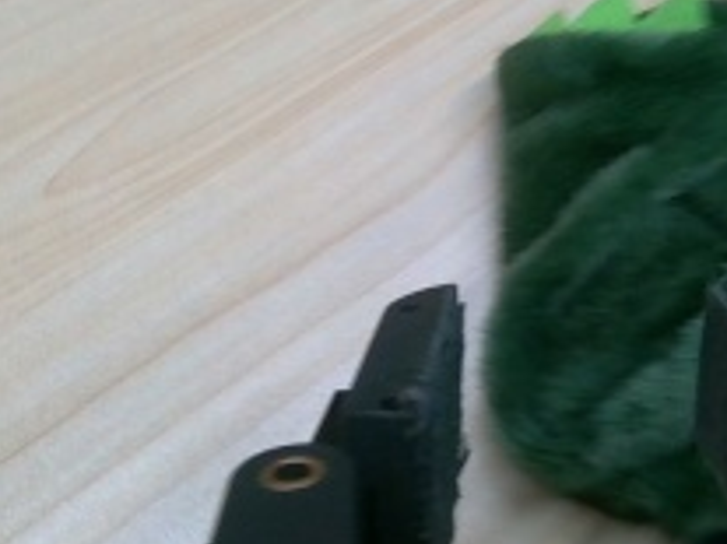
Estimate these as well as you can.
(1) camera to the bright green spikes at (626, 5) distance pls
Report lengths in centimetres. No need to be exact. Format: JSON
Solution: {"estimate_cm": 17}
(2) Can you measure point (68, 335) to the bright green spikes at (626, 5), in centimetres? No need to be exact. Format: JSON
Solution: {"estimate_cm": 14}
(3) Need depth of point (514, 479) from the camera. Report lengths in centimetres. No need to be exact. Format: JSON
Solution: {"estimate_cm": 14}
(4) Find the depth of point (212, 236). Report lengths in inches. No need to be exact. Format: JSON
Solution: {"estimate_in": 7}
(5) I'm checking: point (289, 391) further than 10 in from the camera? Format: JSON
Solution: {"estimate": false}
